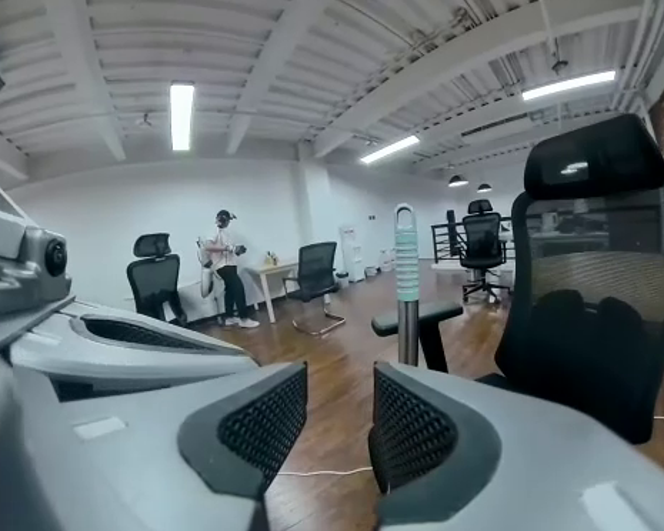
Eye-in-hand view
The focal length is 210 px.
1. Camera distance of point (377, 224)?
A. 489 cm B. 150 cm C. 271 cm D. 83 cm
A
2. how far is point (390, 306) from the pole seen at (407, 283) in real life
A. 446 cm B. 268 cm
B
3. I'm wondering how far point (483, 176) is from point (249, 269).
A. 977 cm B. 571 cm
B
